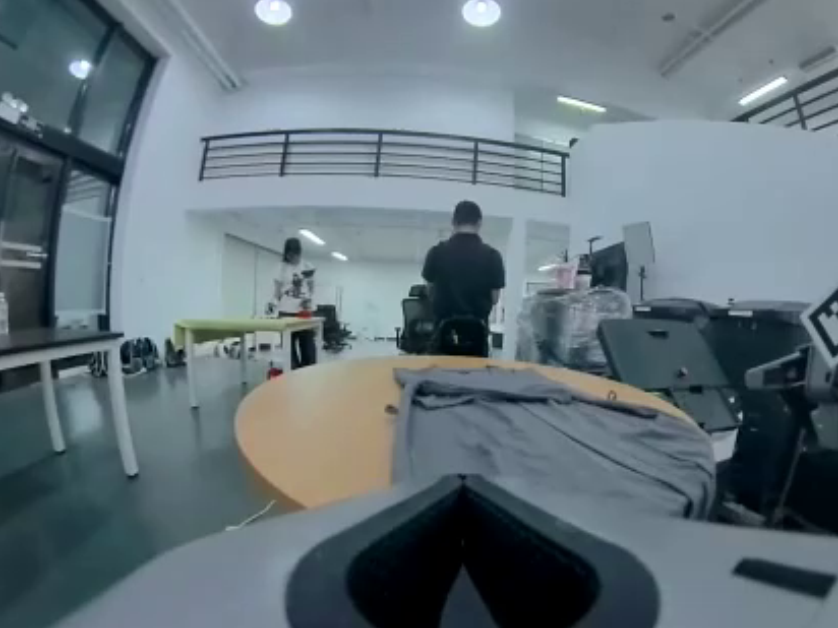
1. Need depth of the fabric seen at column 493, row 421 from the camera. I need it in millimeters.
532 millimeters
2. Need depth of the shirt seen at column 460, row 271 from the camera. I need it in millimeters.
1682 millimeters
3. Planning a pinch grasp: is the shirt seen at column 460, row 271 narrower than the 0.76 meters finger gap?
Yes
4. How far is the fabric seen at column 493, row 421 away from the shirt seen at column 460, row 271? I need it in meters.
1.241 meters
